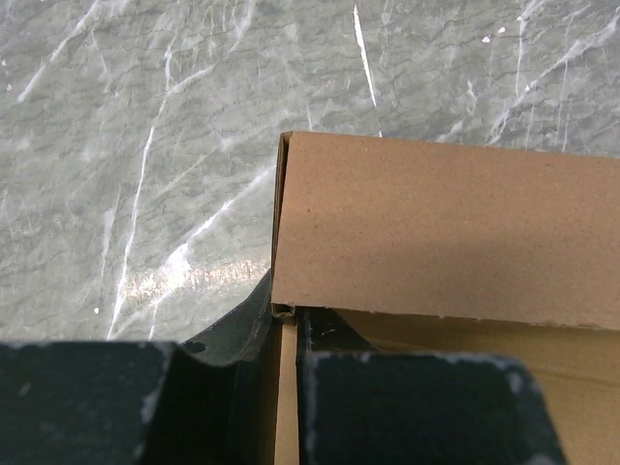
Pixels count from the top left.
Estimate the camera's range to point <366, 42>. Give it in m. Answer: That's 0.210 meters.
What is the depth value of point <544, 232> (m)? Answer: Around 0.099 meters.
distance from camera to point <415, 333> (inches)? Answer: Point <415, 333> sits about 7.1 inches away.
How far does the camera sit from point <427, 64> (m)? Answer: That's 0.207 meters.
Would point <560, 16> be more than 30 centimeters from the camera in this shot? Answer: nope
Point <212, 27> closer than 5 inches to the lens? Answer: nope
